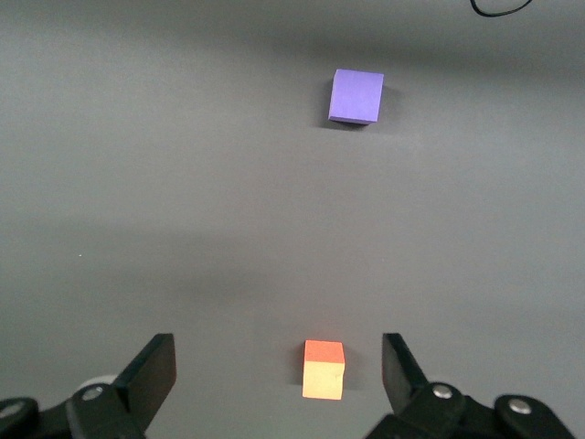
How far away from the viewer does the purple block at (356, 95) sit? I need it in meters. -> approx. 0.462 m
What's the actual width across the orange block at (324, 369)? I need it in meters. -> approx. 0.061 m
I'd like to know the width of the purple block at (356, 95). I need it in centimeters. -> approx. 6.2 cm
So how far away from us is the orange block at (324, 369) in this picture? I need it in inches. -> approx. 21.0 in
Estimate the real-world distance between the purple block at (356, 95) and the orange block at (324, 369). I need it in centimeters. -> approx. 39.8 cm
